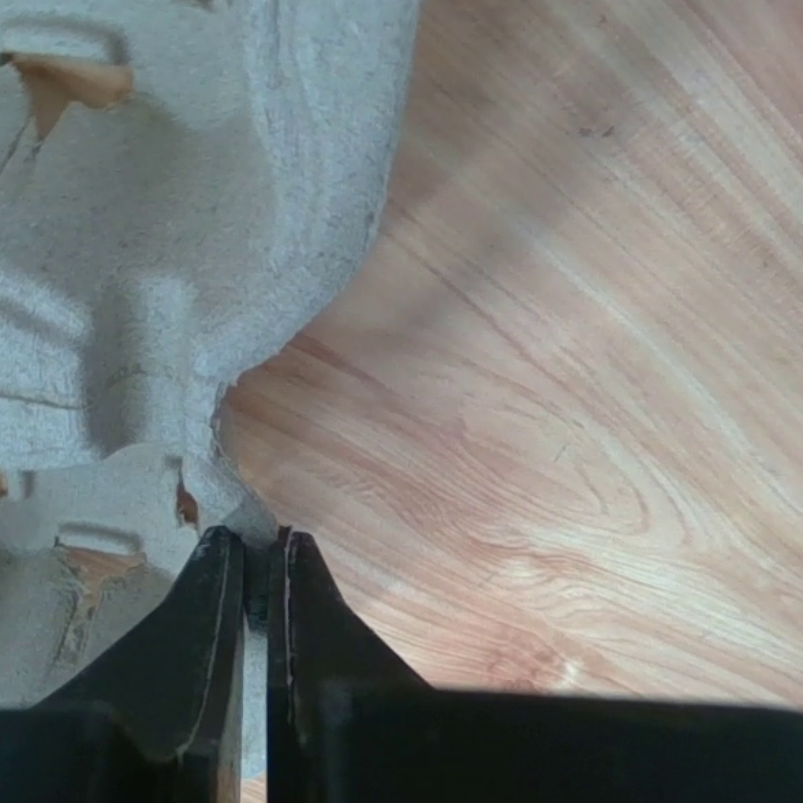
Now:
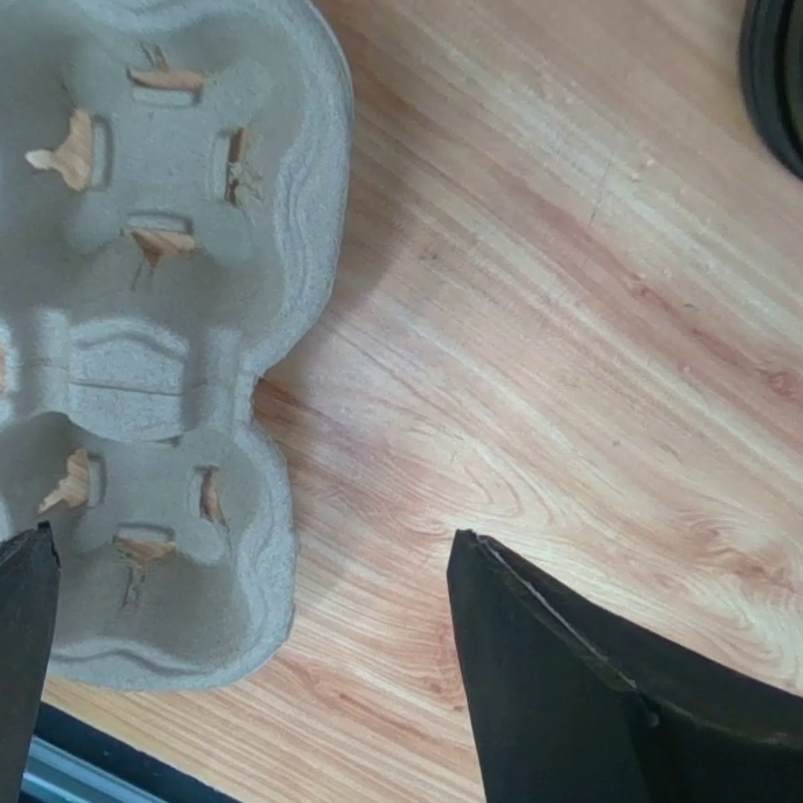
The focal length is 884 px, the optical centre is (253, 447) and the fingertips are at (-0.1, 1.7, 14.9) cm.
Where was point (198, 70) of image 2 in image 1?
out of view
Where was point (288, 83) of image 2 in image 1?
out of view
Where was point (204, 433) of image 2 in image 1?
[148, 445]
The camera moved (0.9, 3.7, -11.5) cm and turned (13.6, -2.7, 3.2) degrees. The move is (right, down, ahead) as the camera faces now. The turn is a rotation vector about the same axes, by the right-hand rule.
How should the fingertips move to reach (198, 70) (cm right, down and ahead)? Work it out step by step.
In image 1: out of view, so can't triangulate
Depth by eye ≈ 21.9 cm
Right of the camera = (x - centre x) · depth / focal length = (198 - 253) · 21.9 / 884 = -1.4 cm
Down from the camera = (y - centre y) · depth / focal length = (70 - 447) · 21.9 / 884 = -9.3 cm
From the fingertips = (right, down, depth) - fingertips = (-1.4, -9.3, 21.9) - (-0.1, 1.7, 14.9) = (-1.3, -11.0, 7.0) cm
Between the fingers? no
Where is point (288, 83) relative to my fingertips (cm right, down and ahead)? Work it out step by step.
In image 1: out of view, so can't triangulate
Depth by eye ≈ 20.3 cm
Right of the camera = (x - centre x) · depth / focal length = (288 - 253) · 20.3 / 884 = 0.8 cm
Down from the camera = (y - centre y) · depth / focal length = (83 - 447) · 20.3 / 884 = -8.4 cm
From the fingertips = (right, down, depth) - fingertips = (0.8, -8.4, 20.3) - (-0.1, 1.7, 14.9) = (0.9, -10.1, 5.4) cm
Between the fingers? no
